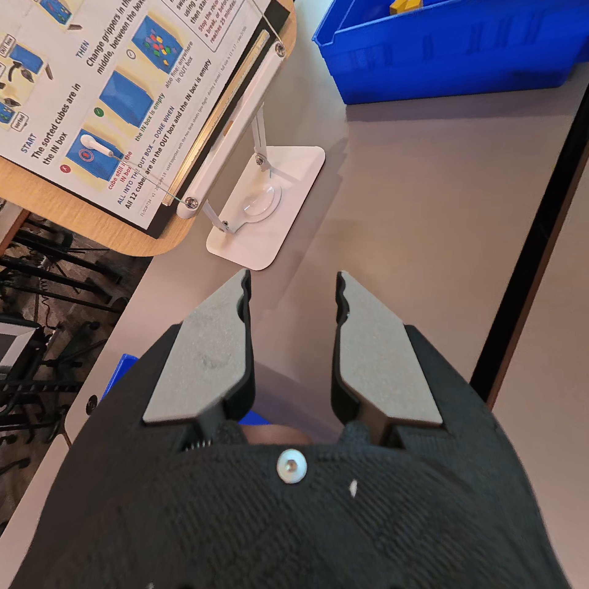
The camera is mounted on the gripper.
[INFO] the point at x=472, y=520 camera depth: 0.043 meters
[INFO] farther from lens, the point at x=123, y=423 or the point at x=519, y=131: The point at x=519, y=131
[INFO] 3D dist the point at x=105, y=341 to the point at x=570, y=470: 2.228 meters
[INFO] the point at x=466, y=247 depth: 0.258 meters
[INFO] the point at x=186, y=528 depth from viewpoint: 0.042 meters
